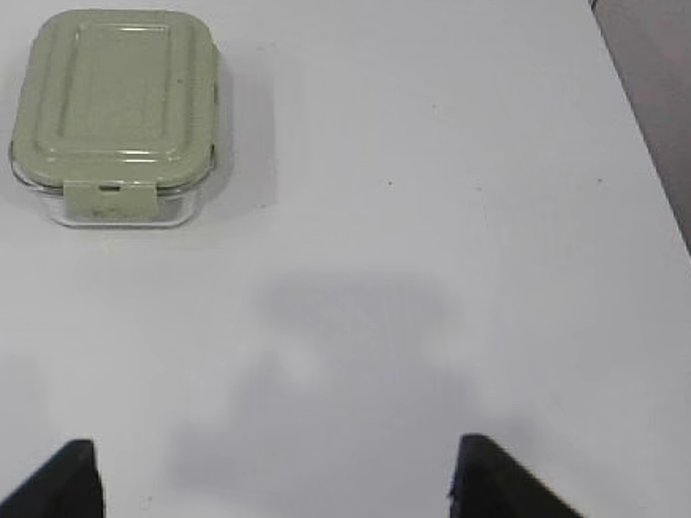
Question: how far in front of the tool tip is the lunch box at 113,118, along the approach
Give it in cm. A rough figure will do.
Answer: 33 centimetres.

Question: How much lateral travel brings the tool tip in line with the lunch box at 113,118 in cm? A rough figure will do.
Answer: 8 centimetres to the left.

